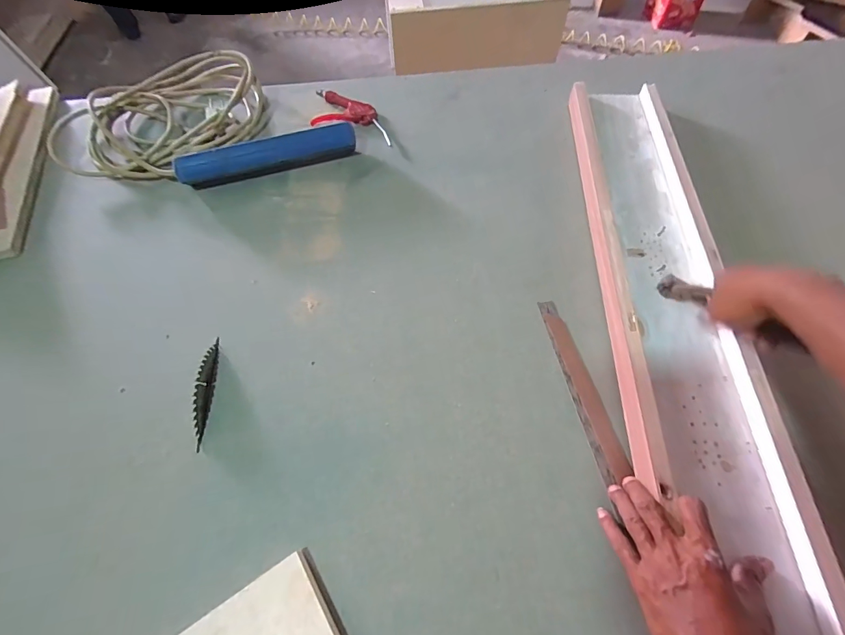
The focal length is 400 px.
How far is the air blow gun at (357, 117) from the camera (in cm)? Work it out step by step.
Edges: (309, 122), (392, 143)
True span ≈ 17.0 cm
Apparent span = √((392 − 309)² + (143 − 122)²) = 86 px
Depth = focal length × true span / apparent span = 400 × 17.0 / 86 = 79.1 cm
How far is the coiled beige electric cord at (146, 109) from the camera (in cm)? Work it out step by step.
Edges: (53, 161), (261, 86)
True span ≈ 42.3 cm
Apparent span = √((261 − 53)² + (161 − 86)²) = 221 px
Depth = focal length × true span / apparent span = 400 × 42.3 / 221 = 76.6 cm
